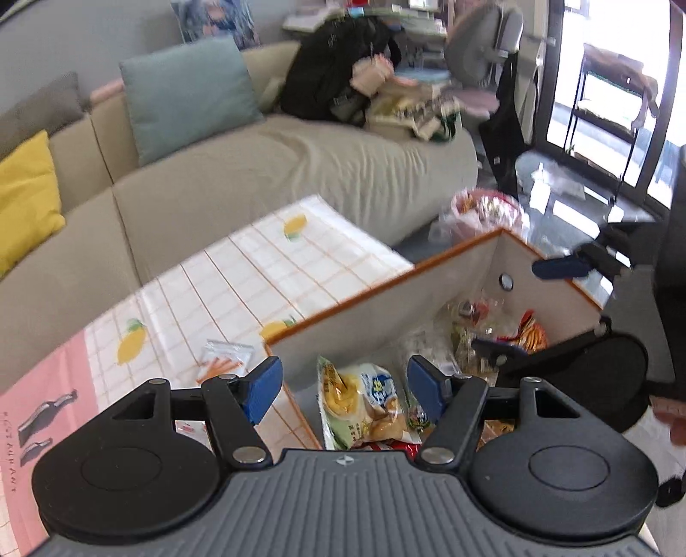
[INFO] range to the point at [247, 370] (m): 0.357
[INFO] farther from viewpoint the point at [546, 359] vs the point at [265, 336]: point at [265, 336]
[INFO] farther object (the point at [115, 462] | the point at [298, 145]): point at [298, 145]
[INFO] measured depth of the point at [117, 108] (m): 0.774
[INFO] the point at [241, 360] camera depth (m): 0.363
